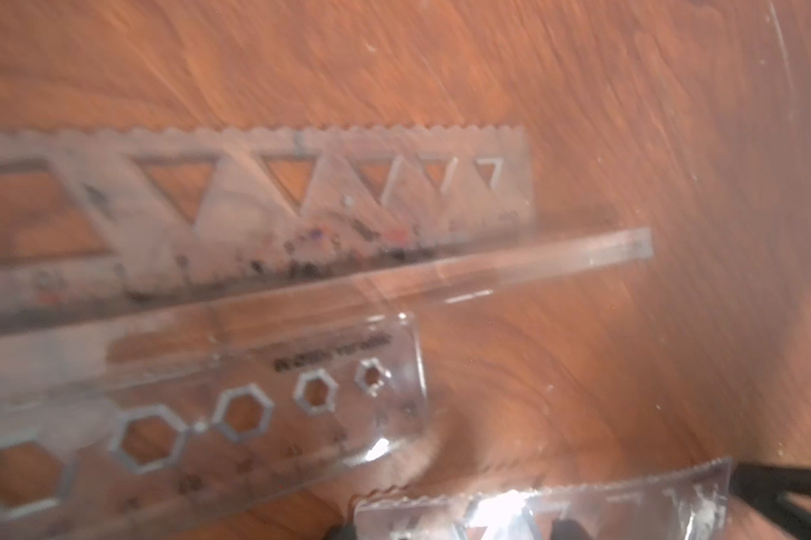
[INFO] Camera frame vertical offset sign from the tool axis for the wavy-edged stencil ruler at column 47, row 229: up
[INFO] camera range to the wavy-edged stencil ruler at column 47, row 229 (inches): 2.7
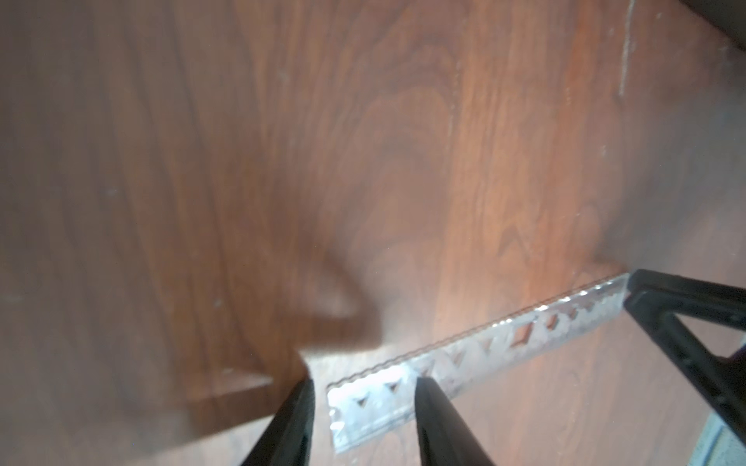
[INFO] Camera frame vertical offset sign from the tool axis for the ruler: down
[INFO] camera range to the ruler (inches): 4.4
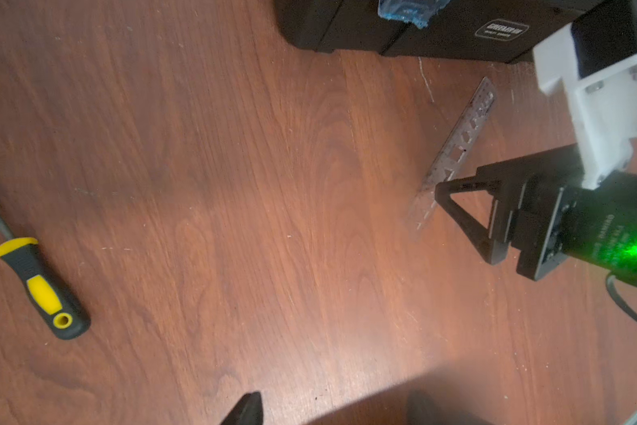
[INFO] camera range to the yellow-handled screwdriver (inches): 6.3
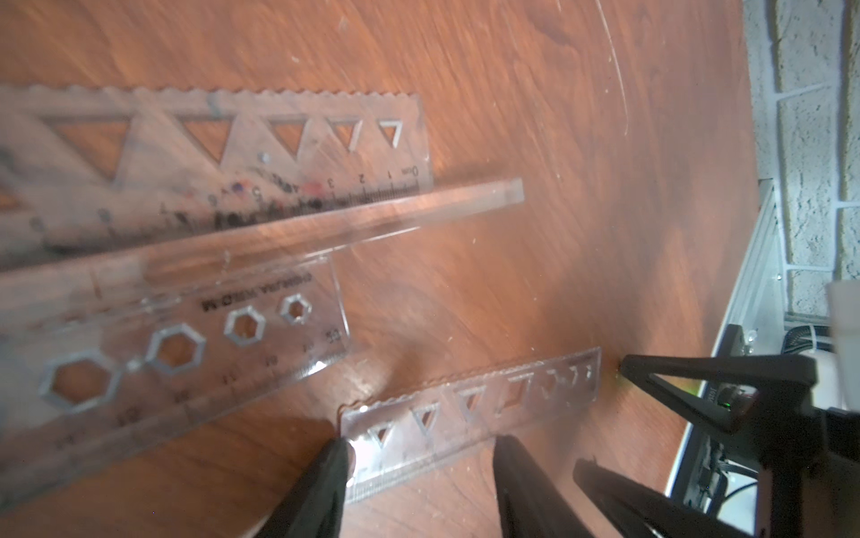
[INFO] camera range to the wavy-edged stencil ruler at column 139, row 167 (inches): 2.6
